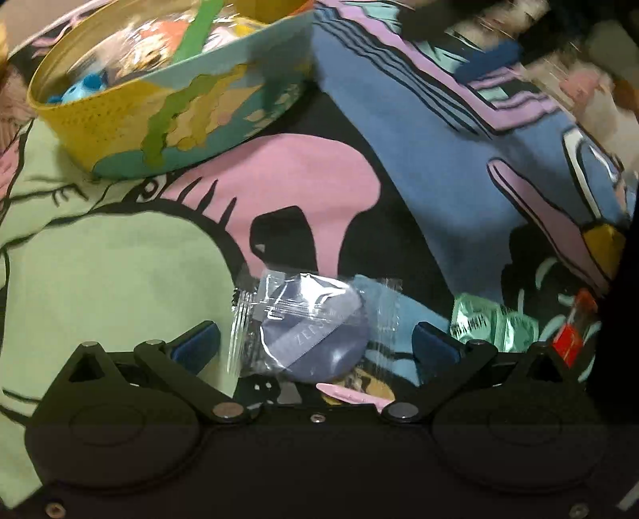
what depth is the surface at (316, 265) at
Give it in cm. Just the number.

16.0

what depth is the surface at (332, 127) at
Give it in cm. Just the number.

20.4

what depth is the surface at (272, 154) at
Give it in cm. Just the number.

19.1

what depth is the surface at (302, 263) at
Give it in cm. Just the number.

16.0

what depth is the surface at (66, 257) at
Give it in cm. Just the number.

15.1

